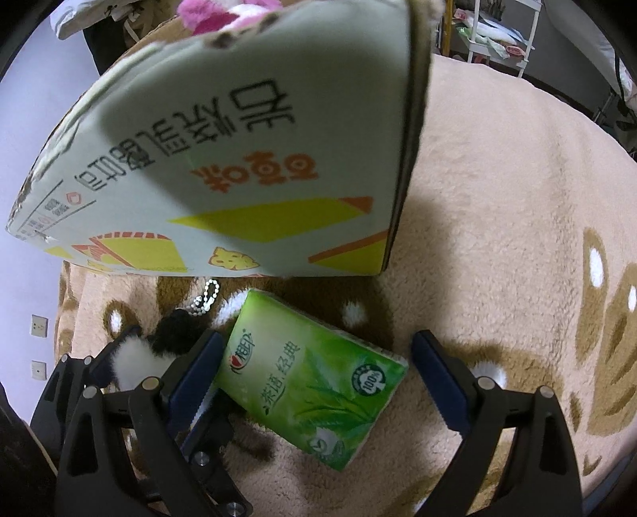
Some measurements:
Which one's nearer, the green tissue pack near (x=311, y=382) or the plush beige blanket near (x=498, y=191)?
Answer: the green tissue pack
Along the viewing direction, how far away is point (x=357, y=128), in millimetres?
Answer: 34 millimetres
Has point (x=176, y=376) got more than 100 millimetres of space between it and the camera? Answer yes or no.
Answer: no
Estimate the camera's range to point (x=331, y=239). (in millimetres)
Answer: 76 millimetres
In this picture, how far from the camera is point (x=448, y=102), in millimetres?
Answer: 147 millimetres
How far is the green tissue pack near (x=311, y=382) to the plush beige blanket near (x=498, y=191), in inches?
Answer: 5.9 inches
